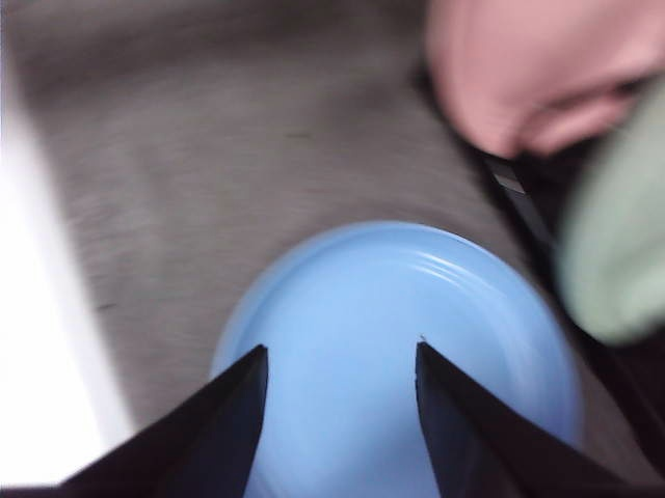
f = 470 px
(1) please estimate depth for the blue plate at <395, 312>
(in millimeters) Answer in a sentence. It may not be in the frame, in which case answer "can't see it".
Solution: The image puts the blue plate at <395, 312> at a depth of 278 millimeters.
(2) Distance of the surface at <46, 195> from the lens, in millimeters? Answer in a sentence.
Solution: The surface at <46, 195> is at a depth of 276 millimeters.
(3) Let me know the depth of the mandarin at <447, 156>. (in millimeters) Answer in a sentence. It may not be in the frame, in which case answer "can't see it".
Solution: can't see it
